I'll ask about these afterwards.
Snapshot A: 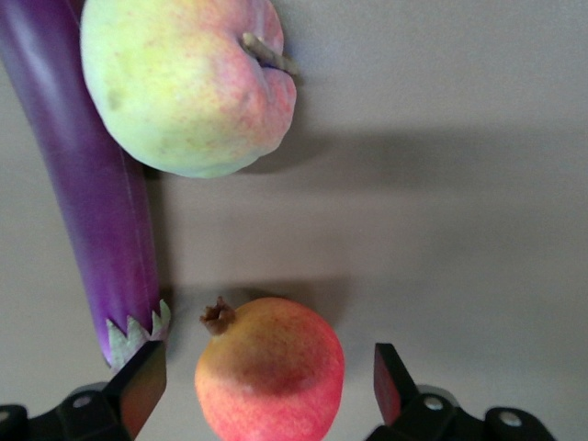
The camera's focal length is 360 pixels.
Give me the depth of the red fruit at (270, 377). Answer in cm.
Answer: 15.8 centimetres
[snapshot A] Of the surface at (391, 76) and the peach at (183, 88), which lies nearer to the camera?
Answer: the peach at (183, 88)
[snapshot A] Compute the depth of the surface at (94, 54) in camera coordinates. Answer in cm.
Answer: 10.9 centimetres
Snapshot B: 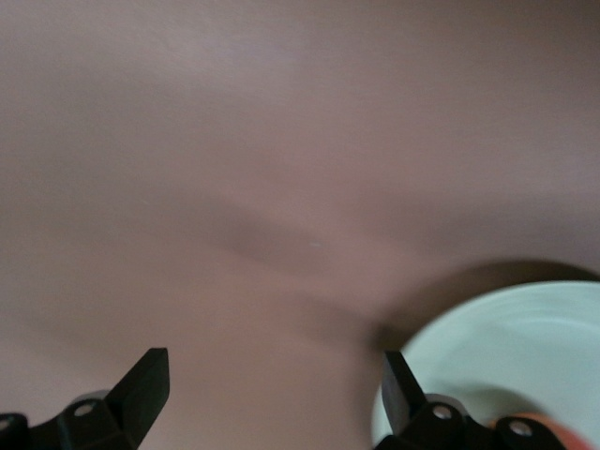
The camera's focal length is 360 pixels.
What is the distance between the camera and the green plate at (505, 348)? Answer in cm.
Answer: 24.9 centimetres
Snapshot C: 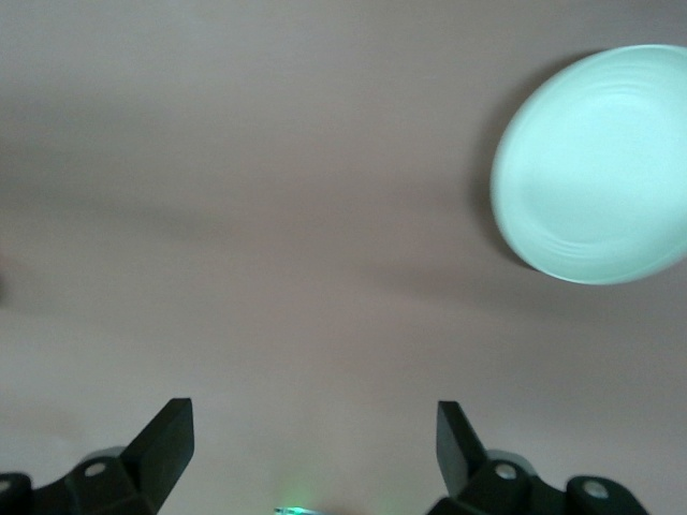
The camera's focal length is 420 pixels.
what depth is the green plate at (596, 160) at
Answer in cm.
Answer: 40.9 centimetres
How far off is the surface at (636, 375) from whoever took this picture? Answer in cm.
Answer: 49.8 centimetres
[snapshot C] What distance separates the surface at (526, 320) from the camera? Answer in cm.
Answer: 48.3 centimetres
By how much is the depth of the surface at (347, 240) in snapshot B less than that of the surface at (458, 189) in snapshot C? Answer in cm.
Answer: 17.5 centimetres
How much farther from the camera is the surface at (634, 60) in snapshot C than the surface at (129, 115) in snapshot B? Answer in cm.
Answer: 9.9 centimetres
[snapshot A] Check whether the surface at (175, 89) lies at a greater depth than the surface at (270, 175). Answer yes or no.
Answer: no
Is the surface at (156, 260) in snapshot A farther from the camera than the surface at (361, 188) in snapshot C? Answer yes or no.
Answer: no
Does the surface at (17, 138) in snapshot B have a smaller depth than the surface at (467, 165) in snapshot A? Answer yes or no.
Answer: no
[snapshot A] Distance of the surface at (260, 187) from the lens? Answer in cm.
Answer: 19.2 centimetres
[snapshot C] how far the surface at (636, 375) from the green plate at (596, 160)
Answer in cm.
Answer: 27.5 centimetres
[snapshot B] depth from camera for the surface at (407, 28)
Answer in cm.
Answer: 22.0 centimetres
